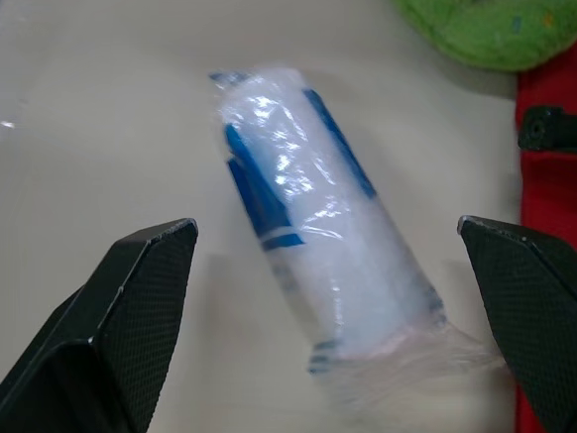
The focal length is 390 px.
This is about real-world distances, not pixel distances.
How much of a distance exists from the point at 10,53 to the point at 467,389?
0.184 metres

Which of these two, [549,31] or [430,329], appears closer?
[430,329]

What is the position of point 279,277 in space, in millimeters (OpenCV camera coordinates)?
(-3, 18, 112)

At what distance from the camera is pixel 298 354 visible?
0.110 metres

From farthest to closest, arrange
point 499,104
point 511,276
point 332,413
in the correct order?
1. point 499,104
2. point 332,413
3. point 511,276

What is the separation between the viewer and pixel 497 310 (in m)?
0.087

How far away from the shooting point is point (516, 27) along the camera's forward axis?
0.129 m

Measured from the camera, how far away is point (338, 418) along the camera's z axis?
10.6 centimetres

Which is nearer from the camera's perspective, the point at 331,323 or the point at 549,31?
the point at 331,323

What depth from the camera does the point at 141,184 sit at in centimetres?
12.2

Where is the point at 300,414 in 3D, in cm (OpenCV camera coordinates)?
(0.3, 5.4, 10.5)

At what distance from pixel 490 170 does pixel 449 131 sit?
0.063 ft

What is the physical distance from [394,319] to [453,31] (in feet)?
0.336

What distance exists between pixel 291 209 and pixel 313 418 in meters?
0.057

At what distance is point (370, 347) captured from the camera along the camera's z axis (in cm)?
9.4

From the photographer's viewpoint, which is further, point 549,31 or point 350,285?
point 549,31

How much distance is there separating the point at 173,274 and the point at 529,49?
136 mm

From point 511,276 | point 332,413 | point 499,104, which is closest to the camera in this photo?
point 511,276

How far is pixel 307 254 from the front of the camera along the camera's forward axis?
100 millimetres

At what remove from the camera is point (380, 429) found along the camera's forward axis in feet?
0.345

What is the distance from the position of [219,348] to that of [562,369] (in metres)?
0.078

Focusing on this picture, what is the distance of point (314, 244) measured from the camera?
0.100 metres

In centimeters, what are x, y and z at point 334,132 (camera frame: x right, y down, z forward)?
(1.3, -2.4, 11.1)
